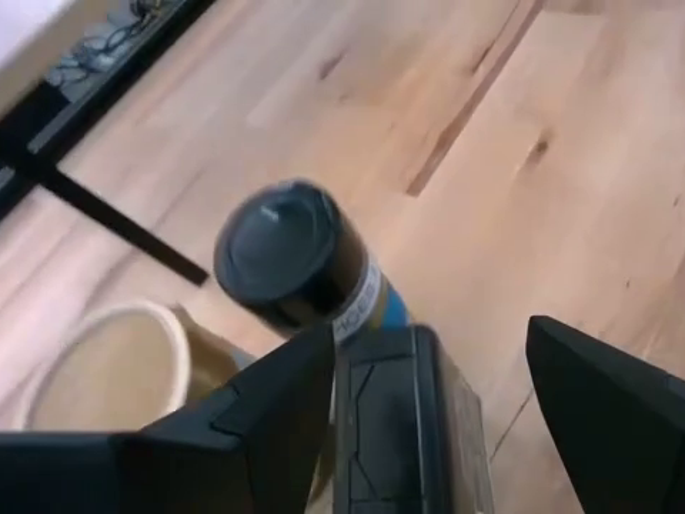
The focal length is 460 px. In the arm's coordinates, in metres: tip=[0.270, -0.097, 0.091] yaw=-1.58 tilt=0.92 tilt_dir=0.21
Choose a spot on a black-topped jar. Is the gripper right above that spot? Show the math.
Black-topped jar: at (300, 273)
Spot straight below the gripper: (447, 377)
Gap right in the image: about -0.037 m
Gap up in the image: about 0.026 m
Image right, in the arm's axes = (cos(yaw), sin(yaw)) = (cos(-1.58), sin(-1.58)) = (-0.009, -1.000)
Image up, in the arm's axes = (-sin(yaw), cos(yaw)) = (1.000, -0.009)
Move = gap right * image right + gap up * image up = -0.037 * (-0.009, -1.000) + 0.026 * (1.000, -0.009) = (0.026, 0.037) m
New position = tip + move = (0.270, -0.097) + (0.026, 0.037) = (0.296, -0.060) m
Length of the move = sqrt(0.026^2 + 0.037^2) = 0.045 m
Lined up (within 0.02 m)? 0.045 >= 0.02, so no
